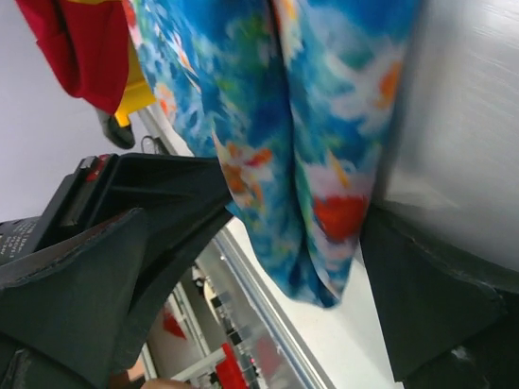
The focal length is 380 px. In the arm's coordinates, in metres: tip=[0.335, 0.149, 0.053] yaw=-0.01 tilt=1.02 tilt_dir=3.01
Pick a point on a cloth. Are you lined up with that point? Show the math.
Cloth: at (340, 77)
Going straight down, the gripper lands at: (315, 183)
Error right in the picture ≈ 0.027 m
Error up in the picture ≈ 0.071 m
Picture right, in the arm's axes = (cos(yaw), sin(yaw)) = (cos(-0.01), sin(-0.01)) = (1.000, -0.010)
Picture up, in the arm's axes = (-sin(yaw), cos(yaw)) = (0.010, 1.000)
Move = error right * picture right + error up * picture up = 0.027 * (1.000, -0.010) + 0.071 * (0.010, 1.000) = (0.028, 0.071) m
New position = tip + move = (0.335, 0.149) + (0.028, 0.071) = (0.363, 0.220) m
Length of the move = sqrt(0.028^2 + 0.071^2) = 0.076 m
Lined up (within 0.02 m)? 0.076 >= 0.02, so no
